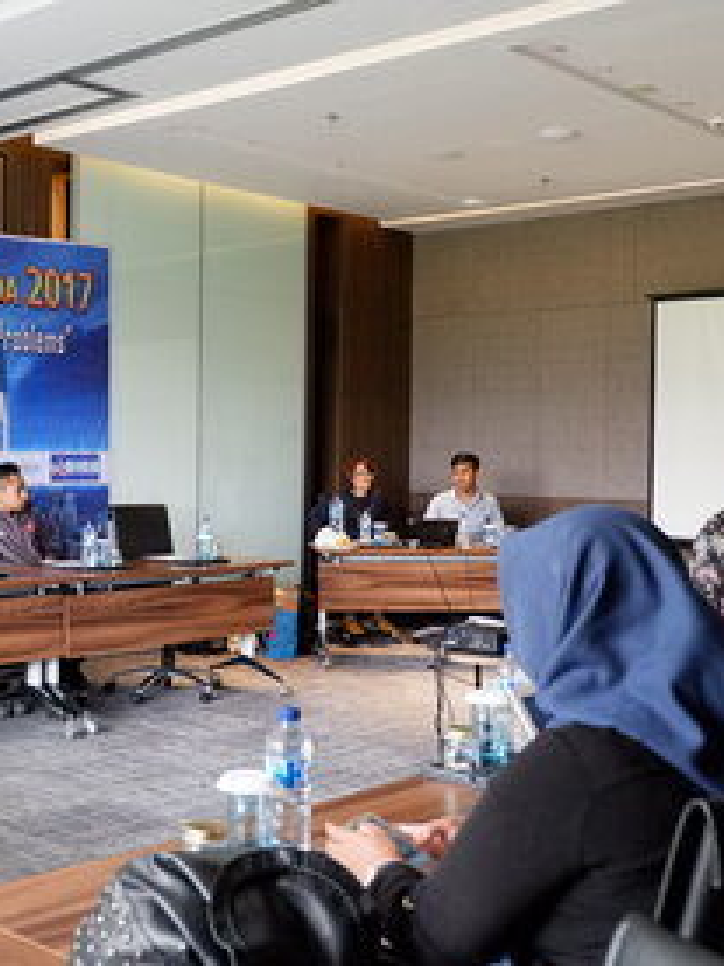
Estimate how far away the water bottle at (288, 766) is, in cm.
191.6
